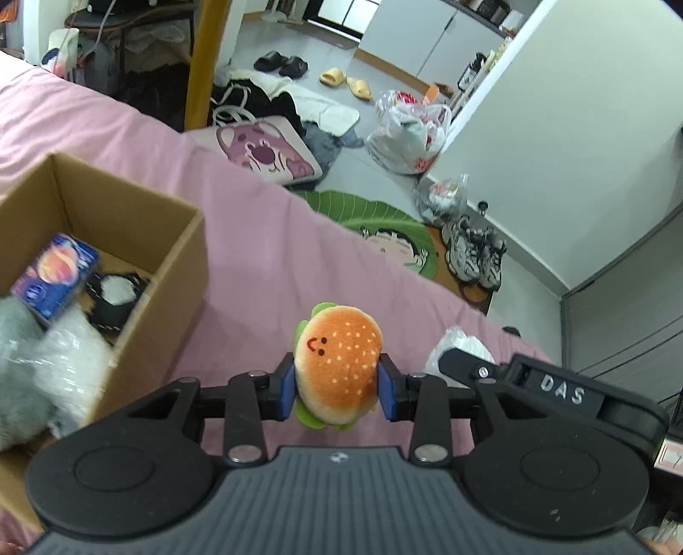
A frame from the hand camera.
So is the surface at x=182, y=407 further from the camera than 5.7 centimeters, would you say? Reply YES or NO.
YES
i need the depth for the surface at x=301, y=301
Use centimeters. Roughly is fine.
Somewhere near 25 centimeters.
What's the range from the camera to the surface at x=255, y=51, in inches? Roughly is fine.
Depth: 54 inches.
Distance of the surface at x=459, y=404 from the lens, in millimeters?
About 89 millimeters from the camera.
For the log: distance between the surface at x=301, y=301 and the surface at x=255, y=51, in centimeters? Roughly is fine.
Somewhere around 178 centimeters.
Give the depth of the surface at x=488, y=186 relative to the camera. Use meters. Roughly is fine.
1.04 meters, roughly.
